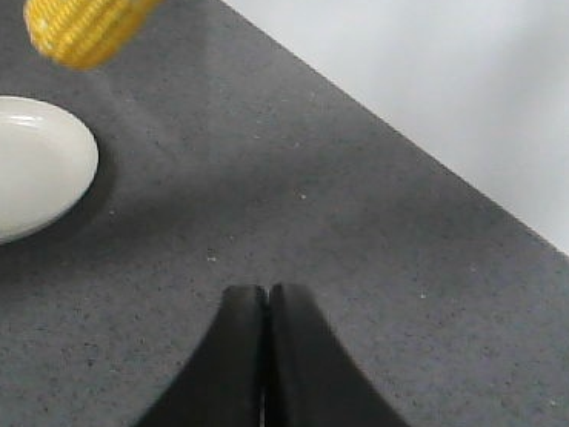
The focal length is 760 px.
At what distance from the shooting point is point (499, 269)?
67.7 cm

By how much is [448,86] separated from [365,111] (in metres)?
0.111

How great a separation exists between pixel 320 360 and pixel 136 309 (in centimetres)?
52.3

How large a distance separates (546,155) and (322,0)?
310 mm

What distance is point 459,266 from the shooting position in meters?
0.676

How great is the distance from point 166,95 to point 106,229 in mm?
209

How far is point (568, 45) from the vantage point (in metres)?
0.631

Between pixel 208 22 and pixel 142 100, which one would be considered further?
pixel 208 22

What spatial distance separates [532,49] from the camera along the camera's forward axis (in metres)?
0.658

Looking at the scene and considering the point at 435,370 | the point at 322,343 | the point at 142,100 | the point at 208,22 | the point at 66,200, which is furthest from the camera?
the point at 208,22

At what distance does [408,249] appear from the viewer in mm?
683

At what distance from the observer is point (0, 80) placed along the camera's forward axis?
0.798 metres

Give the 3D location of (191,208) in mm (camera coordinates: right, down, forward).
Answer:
(-83, -4, 690)

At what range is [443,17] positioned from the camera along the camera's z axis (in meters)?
0.719

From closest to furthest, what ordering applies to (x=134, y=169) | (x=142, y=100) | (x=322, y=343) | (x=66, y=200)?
(x=322, y=343) → (x=66, y=200) → (x=134, y=169) → (x=142, y=100)

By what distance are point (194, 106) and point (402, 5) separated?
9.40 inches

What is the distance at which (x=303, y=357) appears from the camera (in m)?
0.095

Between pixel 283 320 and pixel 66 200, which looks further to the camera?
pixel 66 200

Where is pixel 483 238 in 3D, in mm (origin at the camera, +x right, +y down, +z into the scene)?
(181, 23, 704)

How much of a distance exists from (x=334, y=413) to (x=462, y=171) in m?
0.710

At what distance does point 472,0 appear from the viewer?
68.6 centimetres

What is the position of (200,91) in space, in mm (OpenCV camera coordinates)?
(-91, -133, 827)

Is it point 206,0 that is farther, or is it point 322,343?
point 206,0
